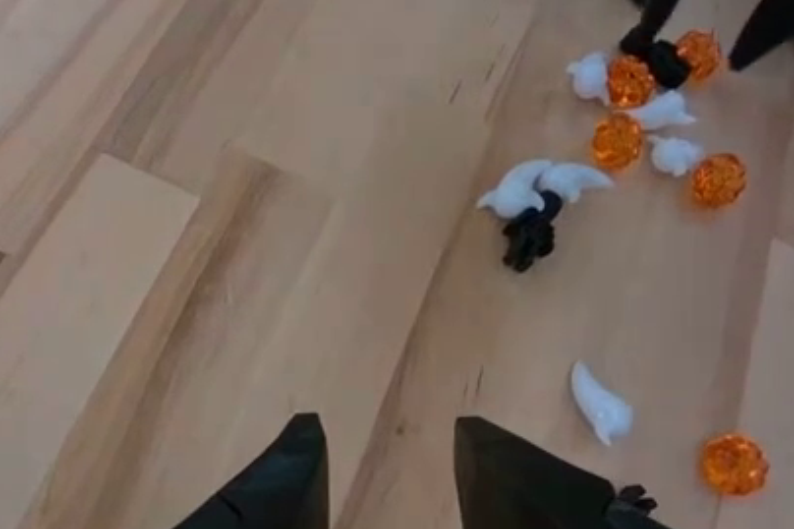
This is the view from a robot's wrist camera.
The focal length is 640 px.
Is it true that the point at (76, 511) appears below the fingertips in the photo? yes
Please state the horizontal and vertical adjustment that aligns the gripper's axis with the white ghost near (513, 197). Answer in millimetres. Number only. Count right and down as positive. [57, -22]
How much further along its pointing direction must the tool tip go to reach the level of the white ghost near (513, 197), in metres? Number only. 0.164
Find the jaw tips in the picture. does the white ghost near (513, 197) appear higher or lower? higher
